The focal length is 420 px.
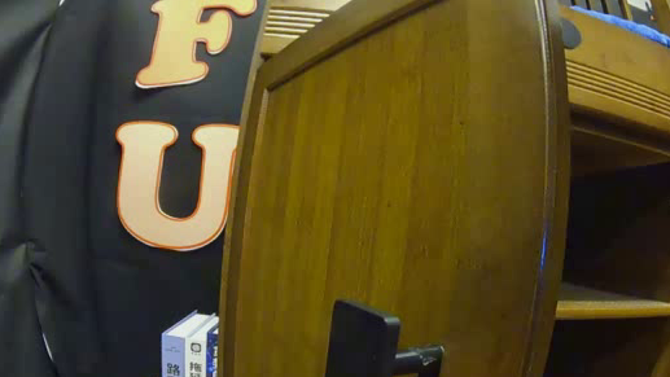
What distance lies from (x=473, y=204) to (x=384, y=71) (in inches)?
3.96

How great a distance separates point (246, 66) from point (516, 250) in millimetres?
844

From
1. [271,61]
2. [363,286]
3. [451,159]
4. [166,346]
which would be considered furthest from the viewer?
[166,346]

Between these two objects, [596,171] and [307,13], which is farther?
[596,171]

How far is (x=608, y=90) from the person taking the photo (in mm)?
366

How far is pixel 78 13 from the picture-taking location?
85.9cm

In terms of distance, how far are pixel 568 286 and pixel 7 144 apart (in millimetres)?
1170

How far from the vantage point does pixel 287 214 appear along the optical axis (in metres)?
0.274

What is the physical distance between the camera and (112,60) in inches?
34.04

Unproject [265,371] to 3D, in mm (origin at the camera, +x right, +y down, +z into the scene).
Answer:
(-52, 149, 269)

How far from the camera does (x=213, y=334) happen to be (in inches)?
19.55

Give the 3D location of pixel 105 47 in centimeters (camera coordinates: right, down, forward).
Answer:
(-56.8, -41.2, 86.9)

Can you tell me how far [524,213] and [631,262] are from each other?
55.4 cm

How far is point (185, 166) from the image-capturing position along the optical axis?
83.6cm

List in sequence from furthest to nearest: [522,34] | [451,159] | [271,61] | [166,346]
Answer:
1. [166,346]
2. [271,61]
3. [451,159]
4. [522,34]

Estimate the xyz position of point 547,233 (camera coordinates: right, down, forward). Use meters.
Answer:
(0.060, 0.014, 0.106)

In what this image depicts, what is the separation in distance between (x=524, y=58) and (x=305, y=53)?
18.9 centimetres

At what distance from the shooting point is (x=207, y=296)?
83.9 centimetres

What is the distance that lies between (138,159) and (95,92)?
244 millimetres

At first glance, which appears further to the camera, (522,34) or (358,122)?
(358,122)

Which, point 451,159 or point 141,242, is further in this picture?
point 141,242

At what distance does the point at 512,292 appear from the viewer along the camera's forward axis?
110mm

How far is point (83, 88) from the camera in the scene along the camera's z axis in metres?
0.856
